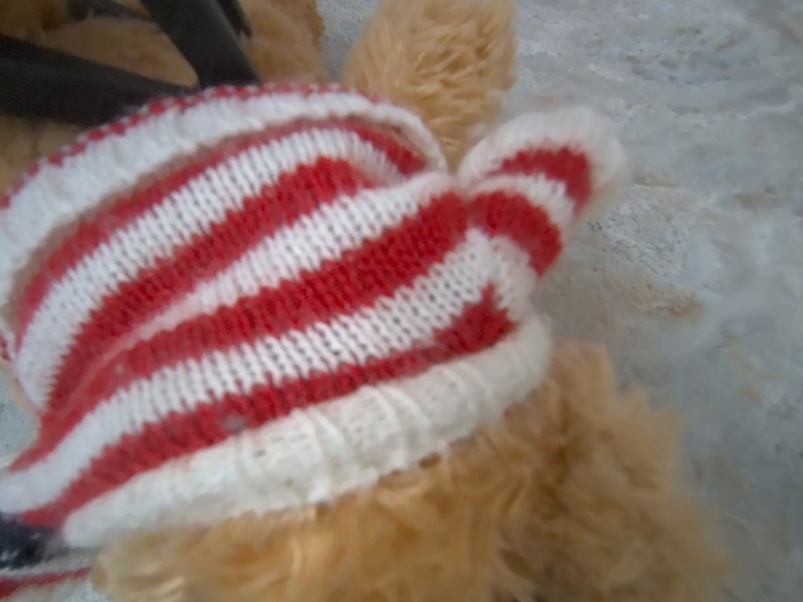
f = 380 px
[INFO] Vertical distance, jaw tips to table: 4.5 centimetres
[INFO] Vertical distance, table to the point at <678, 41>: 0.0 centimetres
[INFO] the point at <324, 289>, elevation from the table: 9.7 centimetres
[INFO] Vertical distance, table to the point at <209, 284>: 9.8 centimetres
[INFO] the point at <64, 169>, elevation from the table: 10.5 centimetres
